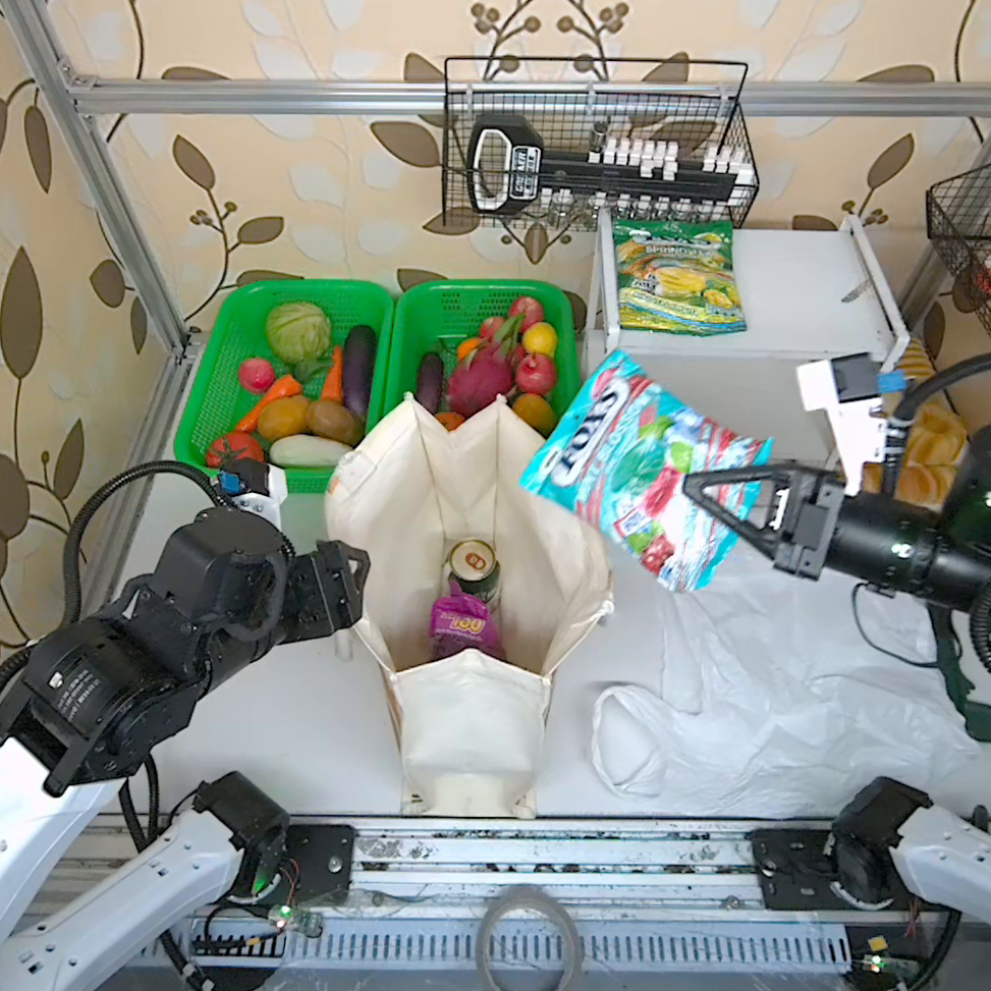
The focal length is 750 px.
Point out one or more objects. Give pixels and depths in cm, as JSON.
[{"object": "purple snack bag", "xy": [457, 621], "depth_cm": 78.3}, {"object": "small purple eggplant", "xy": [430, 374], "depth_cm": 113.4}, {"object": "dark purple eggplant", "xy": [360, 345], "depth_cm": 114.8}, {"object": "red apple", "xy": [529, 366], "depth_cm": 109.4}, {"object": "yellow green snack bag", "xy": [682, 277], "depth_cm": 77.9}, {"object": "brown potato", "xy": [330, 421], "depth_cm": 103.5}]
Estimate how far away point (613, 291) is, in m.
0.777
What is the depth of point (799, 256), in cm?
82.3
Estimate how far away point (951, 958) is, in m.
0.698
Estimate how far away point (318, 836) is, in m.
0.764
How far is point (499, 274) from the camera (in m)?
1.150
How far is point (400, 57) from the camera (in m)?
0.916
